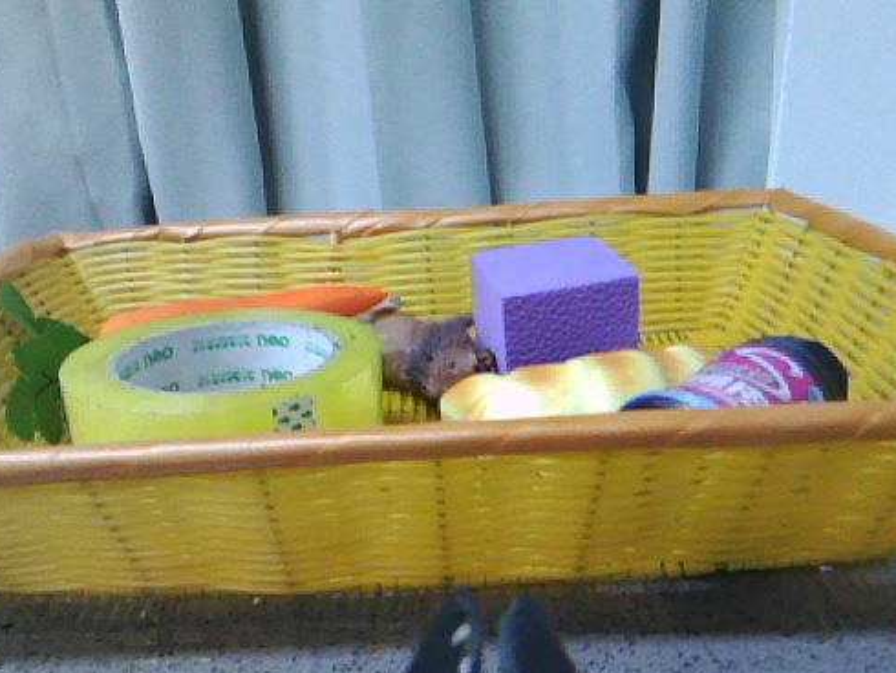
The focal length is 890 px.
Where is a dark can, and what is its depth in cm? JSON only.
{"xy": [774, 370], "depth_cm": 29.1}
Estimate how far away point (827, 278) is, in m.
0.387
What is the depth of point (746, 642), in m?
0.255
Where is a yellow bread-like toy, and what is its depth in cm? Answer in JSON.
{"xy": [595, 383], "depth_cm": 31.9}
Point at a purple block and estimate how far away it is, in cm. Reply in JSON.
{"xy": [554, 300], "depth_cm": 36.2}
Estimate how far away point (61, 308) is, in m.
0.447
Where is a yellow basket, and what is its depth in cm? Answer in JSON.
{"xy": [417, 502], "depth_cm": 23.6}
